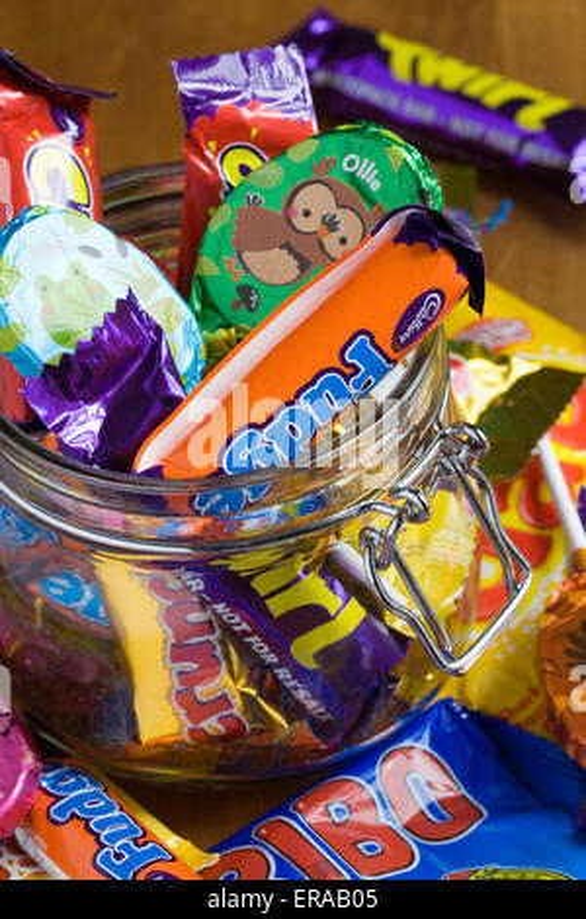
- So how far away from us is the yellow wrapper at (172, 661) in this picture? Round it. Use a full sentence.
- The z-distance from the camera to the yellow wrapper at (172, 661) is 0.48 meters.
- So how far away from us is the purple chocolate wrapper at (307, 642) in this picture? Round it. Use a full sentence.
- The z-distance from the camera to the purple chocolate wrapper at (307, 642) is 0.47 meters.
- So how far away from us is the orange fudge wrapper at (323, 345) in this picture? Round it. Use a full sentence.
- The z-distance from the camera to the orange fudge wrapper at (323, 345) is 0.44 meters.
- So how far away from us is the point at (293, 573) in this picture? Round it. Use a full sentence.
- The z-distance from the camera to the point at (293, 573) is 0.47 meters.
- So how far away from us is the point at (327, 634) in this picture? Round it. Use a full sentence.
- The z-distance from the camera to the point at (327, 634) is 0.48 meters.
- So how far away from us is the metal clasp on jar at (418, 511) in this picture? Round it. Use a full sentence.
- The z-distance from the camera to the metal clasp on jar at (418, 511) is 0.46 meters.
